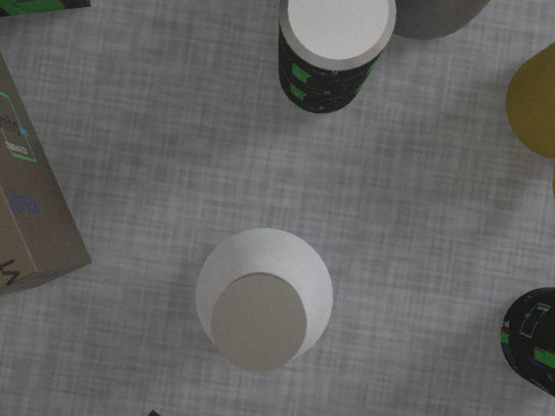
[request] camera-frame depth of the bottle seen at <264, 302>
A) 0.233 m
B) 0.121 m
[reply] A)
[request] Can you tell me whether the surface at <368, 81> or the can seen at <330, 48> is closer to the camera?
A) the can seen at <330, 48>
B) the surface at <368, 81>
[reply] A)
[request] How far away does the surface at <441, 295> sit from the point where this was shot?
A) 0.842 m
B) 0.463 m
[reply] B)
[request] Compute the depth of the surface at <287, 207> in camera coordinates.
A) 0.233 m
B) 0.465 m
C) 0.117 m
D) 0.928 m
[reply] B)
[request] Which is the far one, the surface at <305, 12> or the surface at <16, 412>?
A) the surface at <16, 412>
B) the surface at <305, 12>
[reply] A)
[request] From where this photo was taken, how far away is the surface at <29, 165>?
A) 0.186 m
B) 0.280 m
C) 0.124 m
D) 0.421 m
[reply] D)
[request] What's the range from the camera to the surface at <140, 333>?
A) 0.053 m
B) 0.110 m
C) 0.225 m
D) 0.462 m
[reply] D)
